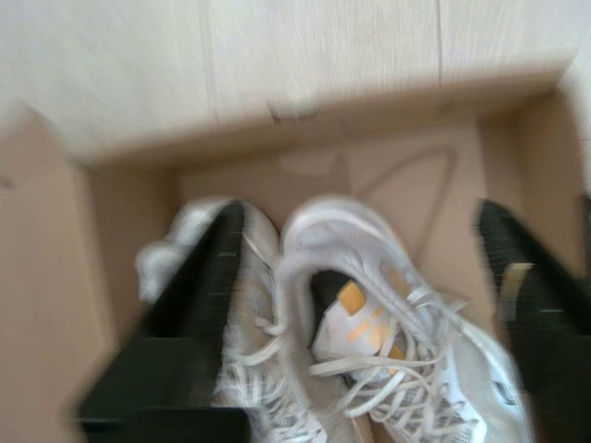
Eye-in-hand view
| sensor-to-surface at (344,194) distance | 0.363 meters |
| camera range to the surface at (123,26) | 0.410 meters |
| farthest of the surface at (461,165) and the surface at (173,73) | the surface at (173,73) |
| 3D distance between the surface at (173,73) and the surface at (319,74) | 0.141 meters |
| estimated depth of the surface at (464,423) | 0.293 meters |
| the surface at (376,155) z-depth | 0.357 meters |
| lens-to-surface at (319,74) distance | 0.364 meters |
